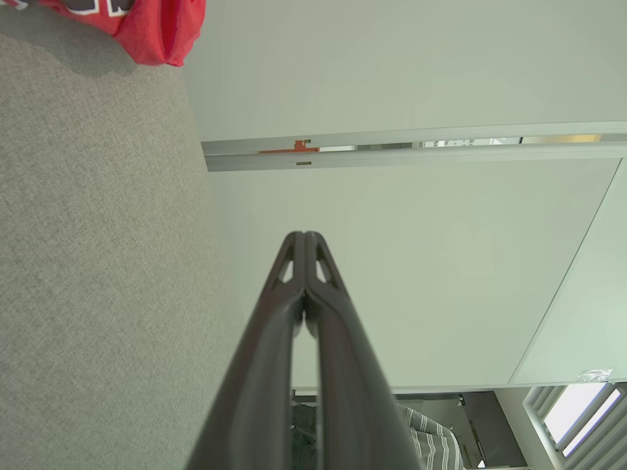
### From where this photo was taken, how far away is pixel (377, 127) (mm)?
Somewhere near 686 millimetres.

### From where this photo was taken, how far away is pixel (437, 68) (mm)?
Somewhere near 617 millimetres.

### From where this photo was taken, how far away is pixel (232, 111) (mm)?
Somewhere near 666 millimetres.

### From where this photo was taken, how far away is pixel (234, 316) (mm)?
Somewhere near 510 millimetres.

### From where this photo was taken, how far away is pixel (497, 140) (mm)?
Somewhere near 701 millimetres.

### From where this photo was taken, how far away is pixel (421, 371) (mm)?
Somewhere near 1198 millimetres.

